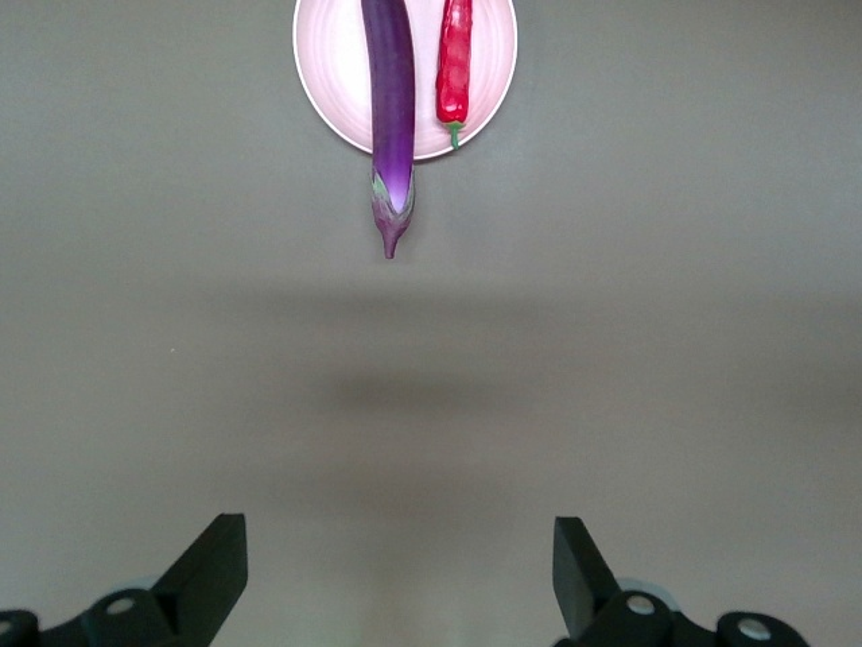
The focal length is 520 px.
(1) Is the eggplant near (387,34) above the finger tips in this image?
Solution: Yes.
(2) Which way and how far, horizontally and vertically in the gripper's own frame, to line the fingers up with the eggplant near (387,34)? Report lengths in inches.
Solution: Go 1.2 inches left and 11.3 inches up.
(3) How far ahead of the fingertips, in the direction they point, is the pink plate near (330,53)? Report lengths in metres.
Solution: About 0.335 metres, forward only.
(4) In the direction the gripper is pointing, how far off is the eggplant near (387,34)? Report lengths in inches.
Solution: 11.8 inches forward.
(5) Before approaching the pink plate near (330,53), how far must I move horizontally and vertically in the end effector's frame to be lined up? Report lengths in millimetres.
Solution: You'd move 86 millimetres left and 286 millimetres up.
